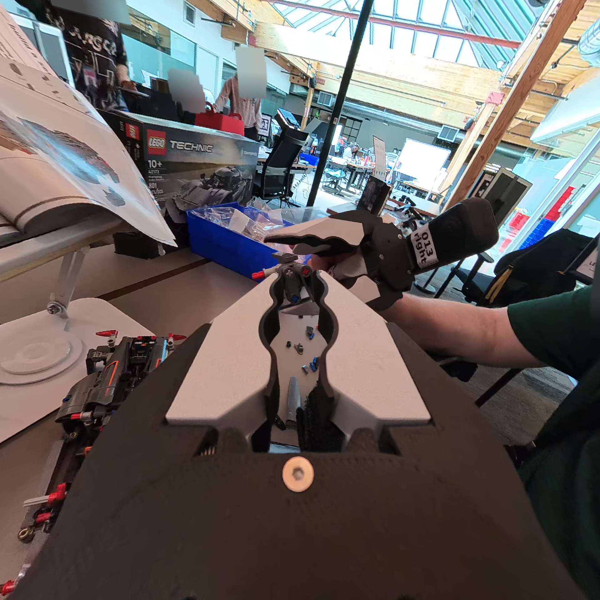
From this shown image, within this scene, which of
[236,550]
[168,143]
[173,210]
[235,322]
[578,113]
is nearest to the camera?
[236,550]

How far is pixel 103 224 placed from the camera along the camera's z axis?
0.938 feet

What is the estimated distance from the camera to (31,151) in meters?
0.205

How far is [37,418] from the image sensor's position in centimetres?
26.3

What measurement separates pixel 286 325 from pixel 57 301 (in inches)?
13.78

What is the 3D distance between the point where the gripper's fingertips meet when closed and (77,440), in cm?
28.7

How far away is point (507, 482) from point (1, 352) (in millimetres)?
474

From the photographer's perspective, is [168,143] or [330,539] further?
[168,143]

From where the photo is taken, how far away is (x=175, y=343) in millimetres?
371

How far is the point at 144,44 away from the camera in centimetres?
491.7

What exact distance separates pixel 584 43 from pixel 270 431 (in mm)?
4800

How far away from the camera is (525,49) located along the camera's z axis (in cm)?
359.6

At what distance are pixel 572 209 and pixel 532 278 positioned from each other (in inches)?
118.87

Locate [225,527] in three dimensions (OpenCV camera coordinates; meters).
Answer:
(-0.013, 0.039, 0.043)

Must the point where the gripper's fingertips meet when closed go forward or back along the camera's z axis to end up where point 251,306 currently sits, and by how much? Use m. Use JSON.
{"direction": "back", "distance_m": 0.049}

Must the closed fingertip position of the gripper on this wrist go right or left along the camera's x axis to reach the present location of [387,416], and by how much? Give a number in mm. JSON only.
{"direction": "right", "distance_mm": 22}

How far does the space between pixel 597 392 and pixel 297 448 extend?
35.5 cm

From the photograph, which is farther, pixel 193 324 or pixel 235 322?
pixel 193 324

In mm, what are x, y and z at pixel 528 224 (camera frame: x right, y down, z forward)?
(3667, -1216, 4038)

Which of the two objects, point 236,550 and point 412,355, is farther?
point 412,355

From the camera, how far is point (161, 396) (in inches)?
2.69

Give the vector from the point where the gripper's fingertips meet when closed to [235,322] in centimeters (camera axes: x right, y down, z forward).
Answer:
(-2.5, 2.4, -5.7)

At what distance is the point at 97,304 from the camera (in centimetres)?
40.9

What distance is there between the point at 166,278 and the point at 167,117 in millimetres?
3301

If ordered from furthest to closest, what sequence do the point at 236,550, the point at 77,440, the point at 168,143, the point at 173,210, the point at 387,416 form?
the point at 173,210 > the point at 168,143 > the point at 77,440 > the point at 387,416 > the point at 236,550

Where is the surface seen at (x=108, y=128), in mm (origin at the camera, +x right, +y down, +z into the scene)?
(-289, -259, 381)

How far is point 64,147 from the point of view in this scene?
0.292 m
